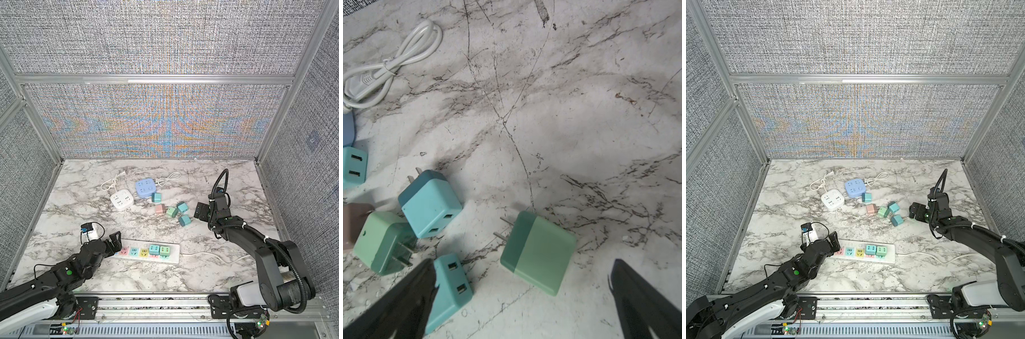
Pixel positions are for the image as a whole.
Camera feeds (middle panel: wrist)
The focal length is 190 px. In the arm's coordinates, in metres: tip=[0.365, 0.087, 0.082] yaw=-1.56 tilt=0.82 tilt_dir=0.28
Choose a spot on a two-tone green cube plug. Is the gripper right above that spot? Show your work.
Two-tone green cube plug: pixel (538, 253)
Spot straight below the gripper: (539, 258)
Error right in the image ≈ 0.000 m
Error up in the image ≈ 0.003 m
Image right, in the arm's axes = (cos(yaw), sin(yaw)) = (cos(-1.56), sin(-1.56)) = (0.011, -1.000)
Image up, in the arm's axes = (-sin(yaw), cos(yaw)) = (1.000, 0.011)
Move = error right × image right + error up × image up = 0.000 × (0.011, -1.000) + 0.003 × (1.000, 0.011) = (0.003, 0.000) m
New position = tip + move = (0.365, 0.087) + (0.003, 0.000) = (0.368, 0.087) m
Distance to move = √(0.003² + 0.000²) = 0.003 m
Lined up (within 0.02 m)? 0.003 < 0.02, so yes
